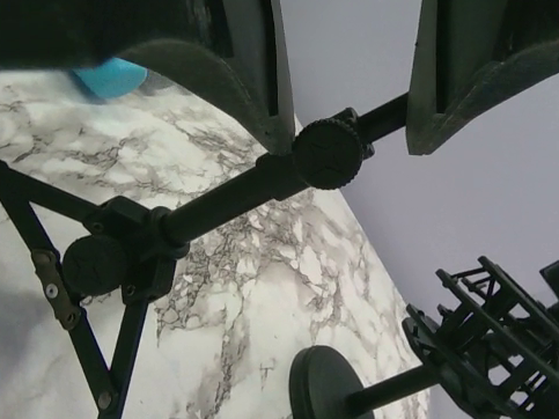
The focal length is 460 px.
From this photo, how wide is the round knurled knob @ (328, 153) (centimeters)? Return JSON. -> {"value_cm": 2.2}
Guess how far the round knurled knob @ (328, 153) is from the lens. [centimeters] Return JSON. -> {"value_cm": 14.2}
